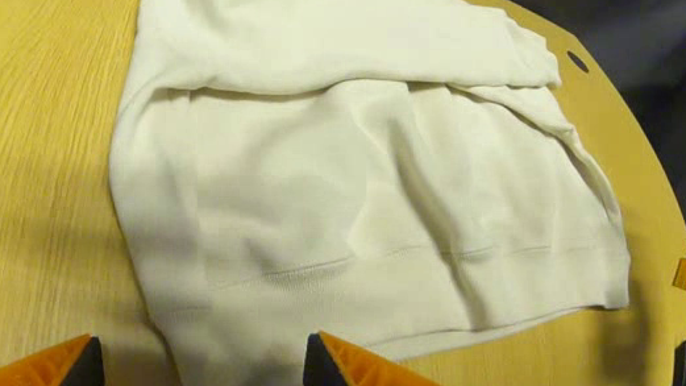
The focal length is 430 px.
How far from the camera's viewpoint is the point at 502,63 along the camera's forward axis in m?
0.396

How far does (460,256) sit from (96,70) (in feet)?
0.767

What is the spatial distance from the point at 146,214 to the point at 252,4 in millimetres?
185

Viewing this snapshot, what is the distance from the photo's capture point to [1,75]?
0.547ft

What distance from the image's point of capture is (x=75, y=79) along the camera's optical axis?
189mm

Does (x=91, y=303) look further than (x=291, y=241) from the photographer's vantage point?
No

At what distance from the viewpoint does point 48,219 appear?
0.147m

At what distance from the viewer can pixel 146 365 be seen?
0.455 feet

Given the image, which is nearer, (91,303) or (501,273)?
(91,303)

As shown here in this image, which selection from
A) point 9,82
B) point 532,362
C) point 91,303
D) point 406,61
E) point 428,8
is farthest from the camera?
point 428,8

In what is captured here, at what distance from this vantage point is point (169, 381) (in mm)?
140

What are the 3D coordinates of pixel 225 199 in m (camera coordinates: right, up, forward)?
(-0.052, -0.004, 0.183)

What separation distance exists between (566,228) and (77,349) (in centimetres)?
32.3

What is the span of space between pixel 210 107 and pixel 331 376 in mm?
161

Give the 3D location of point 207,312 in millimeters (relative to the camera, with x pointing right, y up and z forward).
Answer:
(-50, -54, 153)

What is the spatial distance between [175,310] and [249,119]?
119 mm

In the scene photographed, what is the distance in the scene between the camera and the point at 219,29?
0.777 ft

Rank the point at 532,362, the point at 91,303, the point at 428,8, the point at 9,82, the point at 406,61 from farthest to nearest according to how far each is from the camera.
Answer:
1. the point at 428,8
2. the point at 406,61
3. the point at 532,362
4. the point at 9,82
5. the point at 91,303

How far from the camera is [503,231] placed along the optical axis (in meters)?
0.257

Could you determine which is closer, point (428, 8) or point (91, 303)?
point (91, 303)

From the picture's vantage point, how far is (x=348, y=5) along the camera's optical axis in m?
0.316

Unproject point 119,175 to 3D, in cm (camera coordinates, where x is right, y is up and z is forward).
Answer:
(-9.8, 0.8, 16.6)

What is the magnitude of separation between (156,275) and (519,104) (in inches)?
13.23
